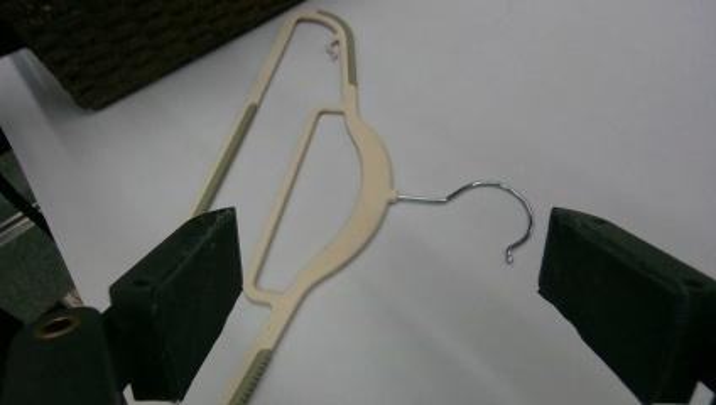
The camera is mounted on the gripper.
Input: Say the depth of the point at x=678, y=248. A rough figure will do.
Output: 0.18 m.
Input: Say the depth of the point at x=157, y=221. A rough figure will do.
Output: 0.24 m.
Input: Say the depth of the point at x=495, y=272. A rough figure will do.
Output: 0.19 m.
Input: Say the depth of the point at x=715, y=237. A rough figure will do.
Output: 0.19 m.
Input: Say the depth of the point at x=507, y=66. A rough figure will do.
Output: 0.28 m.
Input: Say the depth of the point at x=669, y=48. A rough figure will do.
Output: 0.27 m.
